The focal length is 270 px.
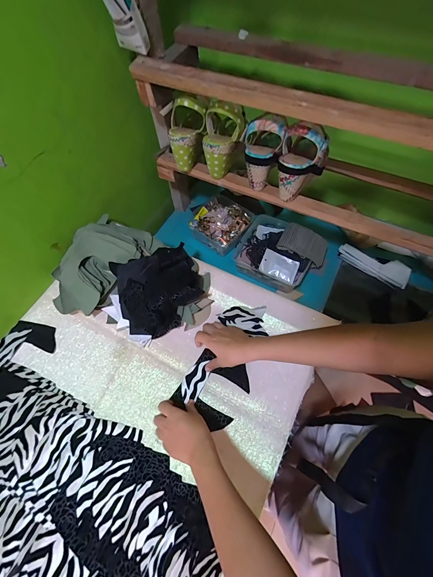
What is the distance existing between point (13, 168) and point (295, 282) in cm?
64.8

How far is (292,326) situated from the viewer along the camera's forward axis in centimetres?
56.6

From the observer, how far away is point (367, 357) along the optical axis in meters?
0.35

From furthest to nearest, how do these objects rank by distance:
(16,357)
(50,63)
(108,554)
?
1. (16,357)
2. (50,63)
3. (108,554)

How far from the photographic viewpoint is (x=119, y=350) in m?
0.56

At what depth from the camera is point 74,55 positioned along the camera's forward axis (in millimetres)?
502

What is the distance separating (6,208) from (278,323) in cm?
56.3

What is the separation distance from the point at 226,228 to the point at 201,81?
370mm

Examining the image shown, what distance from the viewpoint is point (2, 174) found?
45.1 centimetres

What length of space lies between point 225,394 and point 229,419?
0.147ft

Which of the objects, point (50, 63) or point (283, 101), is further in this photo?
point (50, 63)

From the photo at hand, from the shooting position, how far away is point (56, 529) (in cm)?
41.2

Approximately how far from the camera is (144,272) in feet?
1.83

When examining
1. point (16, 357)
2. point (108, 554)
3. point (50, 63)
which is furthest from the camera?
point (16, 357)

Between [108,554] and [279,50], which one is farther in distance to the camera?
[279,50]

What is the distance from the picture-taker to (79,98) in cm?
54.9

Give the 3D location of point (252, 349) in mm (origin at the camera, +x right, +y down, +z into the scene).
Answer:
(62, 104, 455)

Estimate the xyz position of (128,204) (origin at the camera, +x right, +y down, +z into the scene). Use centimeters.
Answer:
(-25.9, -24.8, 78.3)

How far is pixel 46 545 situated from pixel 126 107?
2.835 feet

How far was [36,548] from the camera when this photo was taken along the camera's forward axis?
0.40 m

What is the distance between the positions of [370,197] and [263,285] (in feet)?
1.44

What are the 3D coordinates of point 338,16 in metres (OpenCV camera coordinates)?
(0.278, -0.622, 0.610)

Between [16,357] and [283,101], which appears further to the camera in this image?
[16,357]
